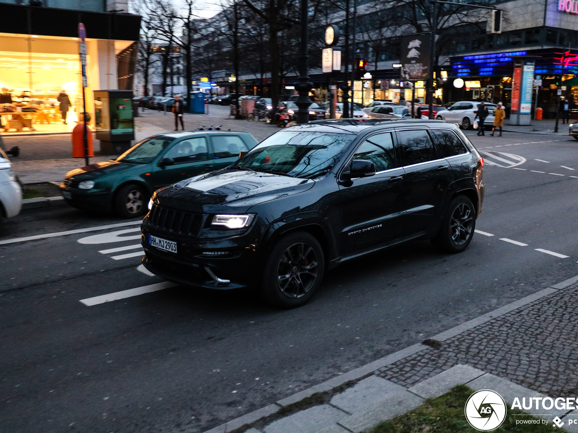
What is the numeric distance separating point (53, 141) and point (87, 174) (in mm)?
14145

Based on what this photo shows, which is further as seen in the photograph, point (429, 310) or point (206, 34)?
point (206, 34)

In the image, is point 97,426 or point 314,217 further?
point 314,217

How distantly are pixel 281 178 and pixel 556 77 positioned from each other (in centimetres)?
4818

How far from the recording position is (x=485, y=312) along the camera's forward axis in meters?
5.66

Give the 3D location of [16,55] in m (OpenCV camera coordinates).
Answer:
(-11.94, -7.08, 25.19)

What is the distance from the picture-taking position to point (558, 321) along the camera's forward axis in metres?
5.18

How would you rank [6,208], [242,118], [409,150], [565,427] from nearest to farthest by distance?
[565,427] < [409,150] < [6,208] < [242,118]

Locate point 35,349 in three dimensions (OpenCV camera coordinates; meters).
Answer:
(-2.12, 1.12, 4.81)

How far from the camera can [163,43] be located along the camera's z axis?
56.7m

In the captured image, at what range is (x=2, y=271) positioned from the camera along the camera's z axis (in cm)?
702

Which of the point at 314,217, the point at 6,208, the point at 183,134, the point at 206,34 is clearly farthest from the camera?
the point at 206,34

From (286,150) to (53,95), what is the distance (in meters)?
23.5

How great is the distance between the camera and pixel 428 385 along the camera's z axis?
3930 mm

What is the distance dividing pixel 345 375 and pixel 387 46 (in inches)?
2163

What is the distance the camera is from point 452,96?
5587cm

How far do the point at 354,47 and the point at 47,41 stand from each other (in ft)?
50.4

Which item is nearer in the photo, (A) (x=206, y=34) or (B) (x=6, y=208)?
(B) (x=6, y=208)

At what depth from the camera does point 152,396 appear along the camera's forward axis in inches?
159

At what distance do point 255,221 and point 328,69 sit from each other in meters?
12.0

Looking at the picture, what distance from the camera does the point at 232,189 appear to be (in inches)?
224

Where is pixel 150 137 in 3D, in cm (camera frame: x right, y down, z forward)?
(-267, -152, 1108)

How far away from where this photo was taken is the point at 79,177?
9.95 m
